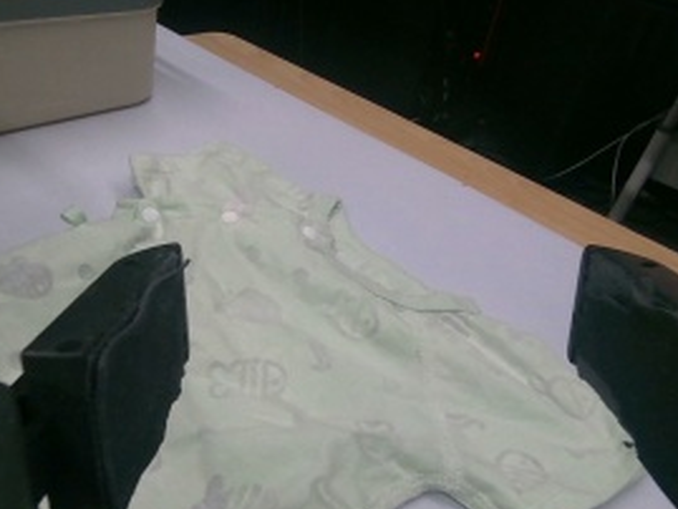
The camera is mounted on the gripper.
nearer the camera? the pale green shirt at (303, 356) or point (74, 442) point (74, 442)
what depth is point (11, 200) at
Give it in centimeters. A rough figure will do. about 30 centimeters
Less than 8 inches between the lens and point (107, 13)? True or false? false
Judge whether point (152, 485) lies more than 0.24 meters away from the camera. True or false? false
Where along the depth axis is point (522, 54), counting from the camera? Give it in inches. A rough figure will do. about 68 inches
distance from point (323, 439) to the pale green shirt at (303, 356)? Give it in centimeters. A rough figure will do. about 5 centimeters
